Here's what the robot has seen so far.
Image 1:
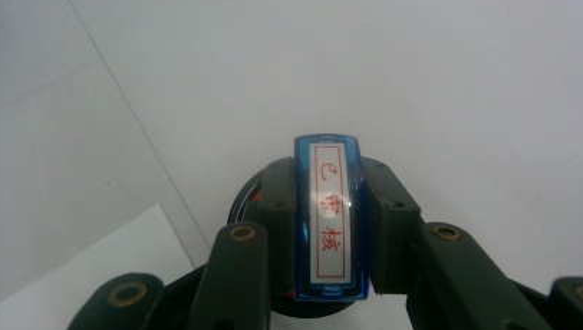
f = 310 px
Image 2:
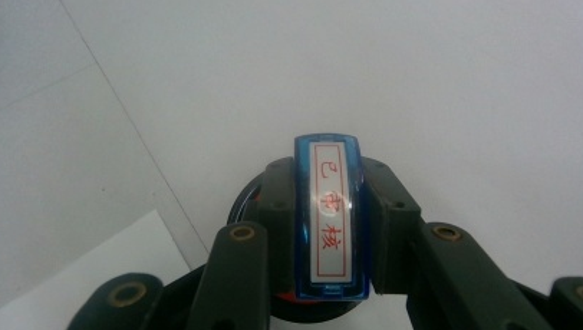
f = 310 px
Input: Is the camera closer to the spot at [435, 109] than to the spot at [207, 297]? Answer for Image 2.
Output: Nope.
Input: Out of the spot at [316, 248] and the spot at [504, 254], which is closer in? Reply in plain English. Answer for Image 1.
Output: The spot at [316, 248] is closest.
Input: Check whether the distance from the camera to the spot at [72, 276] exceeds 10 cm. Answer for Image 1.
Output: Yep.
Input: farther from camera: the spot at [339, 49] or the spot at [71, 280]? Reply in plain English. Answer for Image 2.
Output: Probably the spot at [339, 49].
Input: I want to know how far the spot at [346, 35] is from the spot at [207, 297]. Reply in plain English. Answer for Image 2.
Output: Straight line: 18.0 cm.
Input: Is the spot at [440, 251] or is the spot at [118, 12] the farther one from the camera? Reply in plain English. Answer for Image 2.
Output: The spot at [118, 12], it's more distant.
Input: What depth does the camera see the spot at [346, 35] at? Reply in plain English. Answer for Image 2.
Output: 19.2 cm from the camera.
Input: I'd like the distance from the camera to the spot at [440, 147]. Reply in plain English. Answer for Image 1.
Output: 16.3 cm or so.
